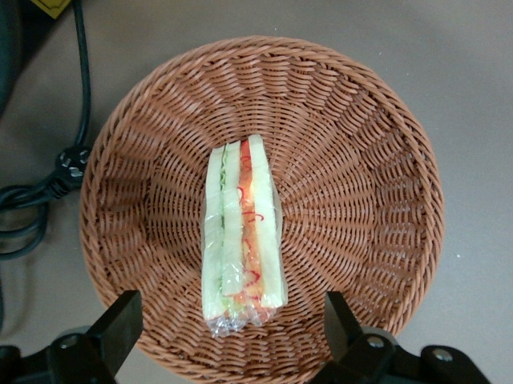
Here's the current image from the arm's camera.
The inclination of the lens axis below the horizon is 87°.
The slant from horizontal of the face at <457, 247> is 0°.
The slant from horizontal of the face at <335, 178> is 6°.
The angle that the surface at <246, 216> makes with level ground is 43°.
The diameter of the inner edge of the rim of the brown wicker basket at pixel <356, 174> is 26.9 cm.
